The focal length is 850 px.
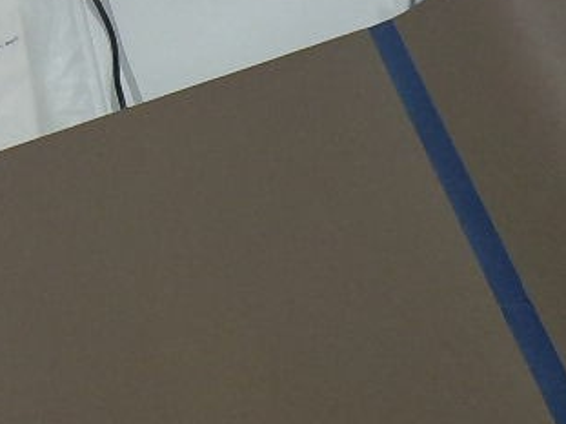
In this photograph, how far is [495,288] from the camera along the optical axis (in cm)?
28.3

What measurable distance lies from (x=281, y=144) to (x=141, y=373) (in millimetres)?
102

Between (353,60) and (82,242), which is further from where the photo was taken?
(353,60)

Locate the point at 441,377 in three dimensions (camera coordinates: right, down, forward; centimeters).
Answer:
(5.2, 5.4, 27.0)

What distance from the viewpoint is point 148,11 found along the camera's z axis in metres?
0.524

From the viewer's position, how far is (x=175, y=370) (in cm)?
28.8

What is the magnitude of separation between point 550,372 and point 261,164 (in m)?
0.130

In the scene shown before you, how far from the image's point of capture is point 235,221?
313mm

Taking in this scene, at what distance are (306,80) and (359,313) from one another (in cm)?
10.3

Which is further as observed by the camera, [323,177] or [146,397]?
[323,177]

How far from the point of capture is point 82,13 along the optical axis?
1.740ft

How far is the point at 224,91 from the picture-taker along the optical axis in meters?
0.344

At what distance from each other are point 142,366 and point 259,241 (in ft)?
0.200

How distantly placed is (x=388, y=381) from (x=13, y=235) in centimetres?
15.3

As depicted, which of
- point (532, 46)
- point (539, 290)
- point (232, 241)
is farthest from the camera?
point (532, 46)

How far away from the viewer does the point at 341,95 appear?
13.17 inches

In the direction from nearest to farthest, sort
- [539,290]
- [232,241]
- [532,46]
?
1. [539,290]
2. [232,241]
3. [532,46]

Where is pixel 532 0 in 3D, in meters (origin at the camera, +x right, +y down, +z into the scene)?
(0.098, -0.083, 0.340)

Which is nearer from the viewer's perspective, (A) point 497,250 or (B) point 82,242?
(A) point 497,250

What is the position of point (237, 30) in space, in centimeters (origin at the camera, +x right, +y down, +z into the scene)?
(-2.6, -10.5, 50.6)

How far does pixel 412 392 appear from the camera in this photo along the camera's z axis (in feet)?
0.884

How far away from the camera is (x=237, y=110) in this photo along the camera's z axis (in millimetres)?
339

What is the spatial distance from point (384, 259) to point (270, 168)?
0.193ft
